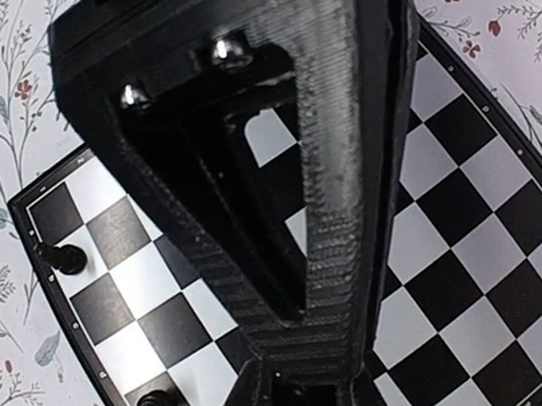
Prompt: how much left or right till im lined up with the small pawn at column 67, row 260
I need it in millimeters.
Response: left by 127 millimetres

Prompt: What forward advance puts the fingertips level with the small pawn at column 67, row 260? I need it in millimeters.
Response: 111 millimetres

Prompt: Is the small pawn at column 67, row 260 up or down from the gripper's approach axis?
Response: down

